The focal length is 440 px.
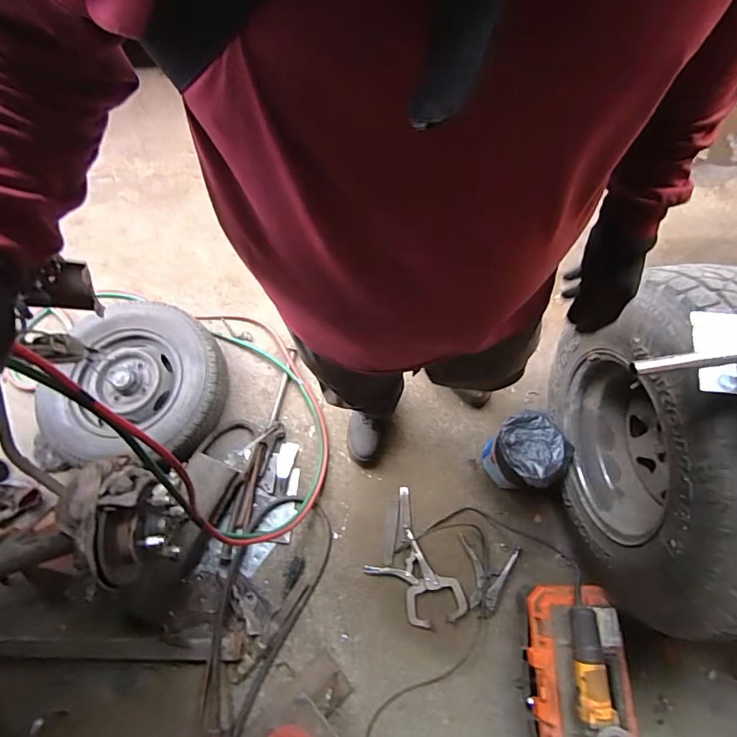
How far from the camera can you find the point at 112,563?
0.818 m

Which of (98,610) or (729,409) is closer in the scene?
(729,409)

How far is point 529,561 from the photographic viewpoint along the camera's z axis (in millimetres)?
1219

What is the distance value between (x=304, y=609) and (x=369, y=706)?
28.3 cm

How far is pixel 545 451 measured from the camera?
114.2cm

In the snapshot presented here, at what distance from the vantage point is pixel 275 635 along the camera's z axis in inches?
46.00

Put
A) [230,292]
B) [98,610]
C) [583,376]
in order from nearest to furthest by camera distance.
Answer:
[583,376] → [98,610] → [230,292]

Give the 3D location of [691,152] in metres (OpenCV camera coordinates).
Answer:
(0.309, -0.207, 0.421)

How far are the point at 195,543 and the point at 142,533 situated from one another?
1.225 ft

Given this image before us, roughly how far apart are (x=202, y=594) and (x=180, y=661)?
0.153m

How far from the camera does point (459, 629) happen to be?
1161 millimetres

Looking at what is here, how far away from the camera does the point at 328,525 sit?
4.148 feet

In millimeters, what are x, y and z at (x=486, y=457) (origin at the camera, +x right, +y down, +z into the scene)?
(341, 258, 1269)

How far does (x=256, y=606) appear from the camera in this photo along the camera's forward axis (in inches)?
46.35

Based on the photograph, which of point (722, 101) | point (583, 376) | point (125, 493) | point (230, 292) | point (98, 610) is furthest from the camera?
point (230, 292)

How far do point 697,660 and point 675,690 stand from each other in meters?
0.098

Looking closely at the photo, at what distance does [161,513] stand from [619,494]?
3.441 ft

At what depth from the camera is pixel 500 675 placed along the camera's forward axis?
113.5 centimetres

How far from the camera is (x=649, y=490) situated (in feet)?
3.481

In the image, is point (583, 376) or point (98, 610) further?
point (98, 610)

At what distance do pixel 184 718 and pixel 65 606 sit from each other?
0.447m

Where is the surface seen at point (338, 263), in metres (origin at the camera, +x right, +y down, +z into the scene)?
(-0.020, -0.071, 0.296)

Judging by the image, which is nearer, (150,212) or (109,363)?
(109,363)
